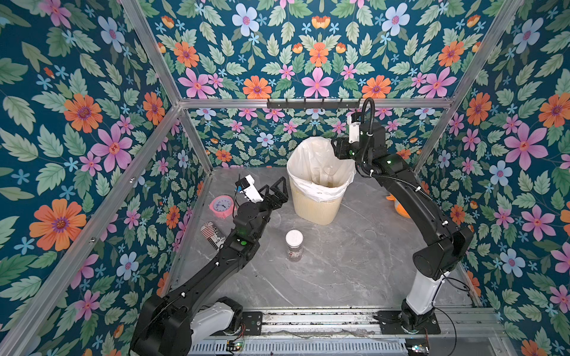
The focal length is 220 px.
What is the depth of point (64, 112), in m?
0.52
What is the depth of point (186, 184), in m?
1.07
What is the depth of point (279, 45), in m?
0.79
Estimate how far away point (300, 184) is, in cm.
77.5
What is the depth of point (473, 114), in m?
0.86
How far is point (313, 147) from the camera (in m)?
0.93
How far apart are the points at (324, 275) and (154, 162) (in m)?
0.80
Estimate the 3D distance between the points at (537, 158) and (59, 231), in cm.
126.4
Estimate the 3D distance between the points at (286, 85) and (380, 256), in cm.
81.5
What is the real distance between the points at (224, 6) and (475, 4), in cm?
80.7
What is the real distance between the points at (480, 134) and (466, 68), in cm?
26.7
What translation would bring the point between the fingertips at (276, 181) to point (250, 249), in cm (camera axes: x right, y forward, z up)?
-5.1, -16.0, -19.2
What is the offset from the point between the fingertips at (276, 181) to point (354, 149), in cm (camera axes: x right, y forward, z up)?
24.8, -9.4, 9.2
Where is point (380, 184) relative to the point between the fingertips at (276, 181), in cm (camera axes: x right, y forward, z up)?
29.6, -17.7, -1.5
